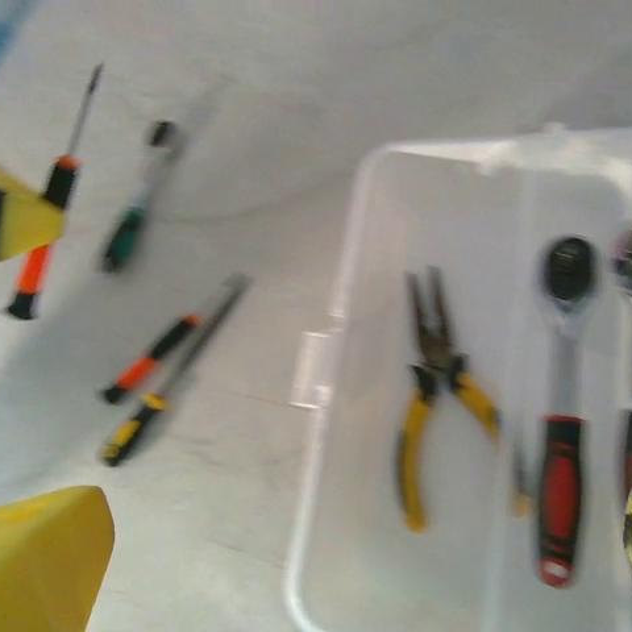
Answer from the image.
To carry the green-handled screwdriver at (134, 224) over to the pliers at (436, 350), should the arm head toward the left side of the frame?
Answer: No.
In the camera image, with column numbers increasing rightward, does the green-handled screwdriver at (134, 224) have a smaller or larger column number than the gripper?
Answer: Smaller.
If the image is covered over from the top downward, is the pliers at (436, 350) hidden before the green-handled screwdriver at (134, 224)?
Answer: No.
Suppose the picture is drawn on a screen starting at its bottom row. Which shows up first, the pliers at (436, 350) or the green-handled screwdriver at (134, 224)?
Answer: The pliers.
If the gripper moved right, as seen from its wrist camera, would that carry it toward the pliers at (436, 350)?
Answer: Yes.
